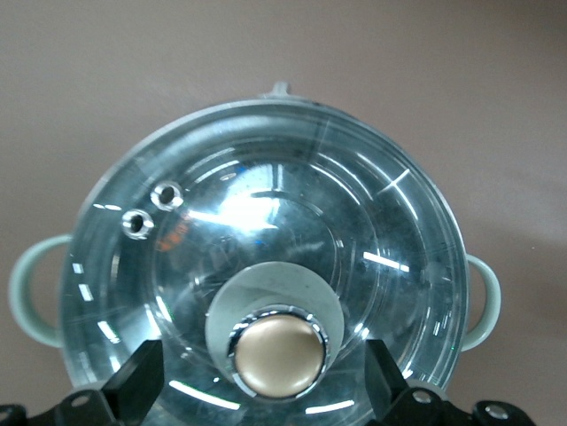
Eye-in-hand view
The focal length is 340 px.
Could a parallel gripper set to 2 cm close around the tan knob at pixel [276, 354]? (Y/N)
N
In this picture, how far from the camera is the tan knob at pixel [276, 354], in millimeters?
149 mm
